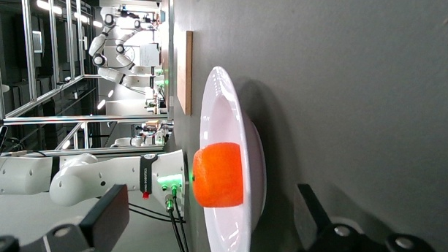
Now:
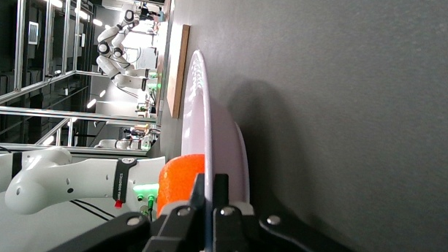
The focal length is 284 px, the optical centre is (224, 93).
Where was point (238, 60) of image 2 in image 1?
[237, 72]
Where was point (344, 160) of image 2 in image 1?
[302, 145]
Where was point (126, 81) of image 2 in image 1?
[134, 81]
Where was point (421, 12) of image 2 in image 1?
[327, 65]
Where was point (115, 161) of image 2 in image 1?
[138, 157]
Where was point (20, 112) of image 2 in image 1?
[37, 121]
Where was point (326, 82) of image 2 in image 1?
[290, 97]
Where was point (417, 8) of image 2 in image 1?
[326, 62]
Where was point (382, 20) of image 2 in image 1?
[313, 65]
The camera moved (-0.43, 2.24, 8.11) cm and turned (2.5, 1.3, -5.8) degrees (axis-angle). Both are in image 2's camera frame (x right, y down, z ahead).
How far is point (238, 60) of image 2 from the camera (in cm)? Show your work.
Match in image 1: (237, 72)
Lens distortion: small
With the camera's turn undone = (237, 72) rotated by (-2.5, -1.3, 5.8) degrees = (232, 86)
Parallax in y = 86 − 60 = 26 px
Pixels from centre = 86 − 93 = -7 px
Depth = (focal length × move down − pixels from centre × move ahead) / parallax = (284 × 2.24 − (-7) × 8.11) / 26 = (636.16 − (-56.77)) / 26 = 692.93 / 26 = 26.7 cm
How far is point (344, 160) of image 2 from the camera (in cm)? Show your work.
Match in image 1: (302, 145)
Lens distortion: small
With the camera's turn undone = (302, 145) rotated by (-2.5, -1.3, 5.8) degrees = (290, 165)
Parallax in x = 290 − 344 = -54 px
Pixels from centre = 290 − 224 = 66 px
Depth = (focal length × move right − pixels from centre × move ahead) / parallax = (284 × (-0.43) − 66 × 8.11) / (-54) = (-122.12 − 535.26) / (-54) = -657.38 / (-54) = 12.2 cm
